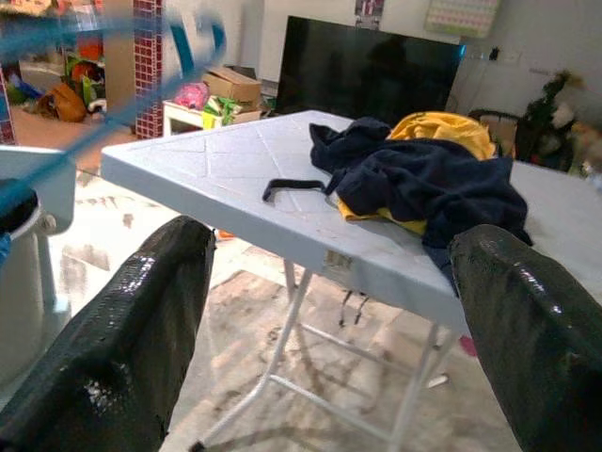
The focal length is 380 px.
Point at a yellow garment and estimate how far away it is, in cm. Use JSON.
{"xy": [443, 127], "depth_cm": 55.3}
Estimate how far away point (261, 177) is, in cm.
52.8
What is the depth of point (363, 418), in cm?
103.3
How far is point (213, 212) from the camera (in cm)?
43.6
